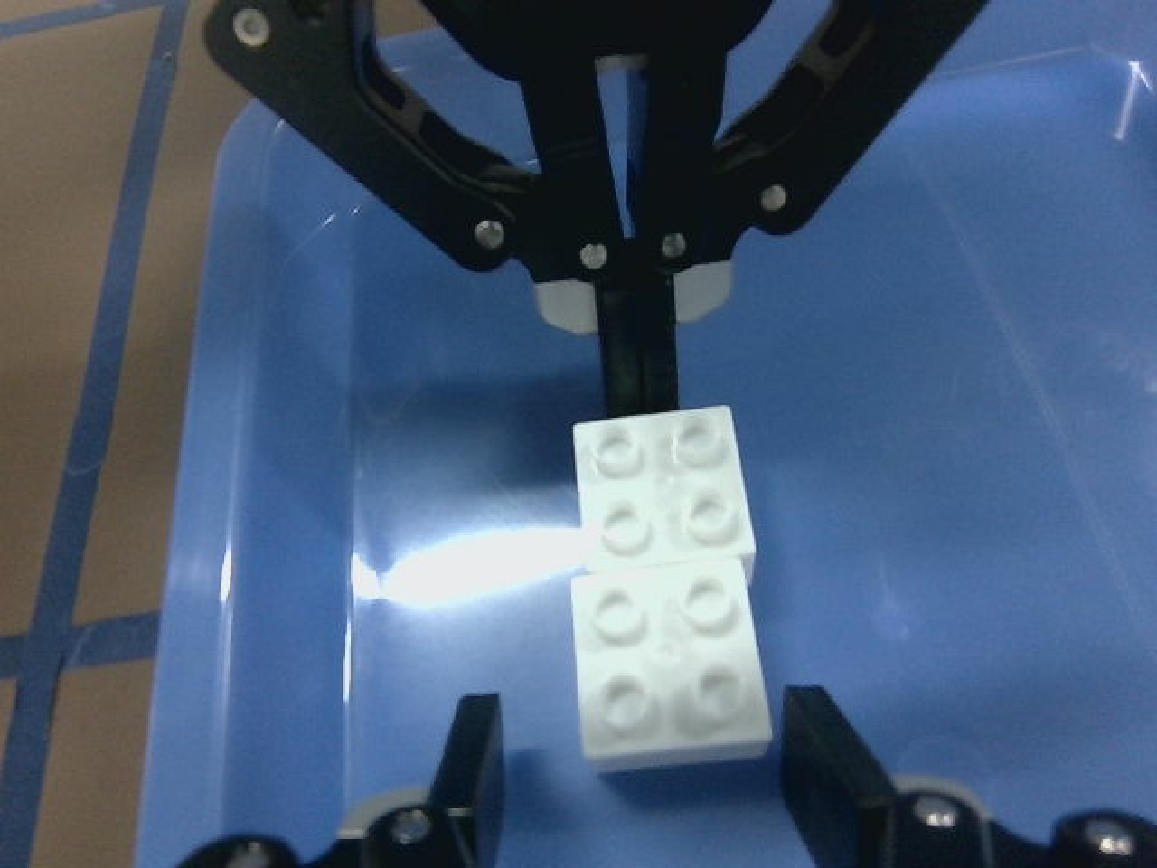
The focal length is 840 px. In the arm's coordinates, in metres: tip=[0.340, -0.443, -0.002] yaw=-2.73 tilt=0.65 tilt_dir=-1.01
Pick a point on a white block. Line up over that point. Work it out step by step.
White block: at (673, 695)
Going straight down, the gripper lands at: (645, 742)
Gap right in the image ~ 0.006 m
Gap up in the image ~ 0.003 m
Image right, in the arm's axes = (cos(yaw), sin(yaw)) = (cos(-2.73), sin(-2.73)) = (-0.916, -0.400)
Image up, in the arm's axes = (-sin(yaw), cos(yaw)) = (0.400, -0.916)
Move = gap right * image right + gap up * image up = 0.006 * (-0.916, -0.400) + 0.003 * (0.400, -0.916) = (-0.004, -0.005) m
Goal = tip + move = (0.340, -0.443) + (-0.004, -0.005) = (0.336, -0.448) m
Distance to move = sqrt((-0.004)**2 + (-0.005)**2) = 0.006 m
Lined up already (within 0.02 m)? 0.006 < 0.02, so yes
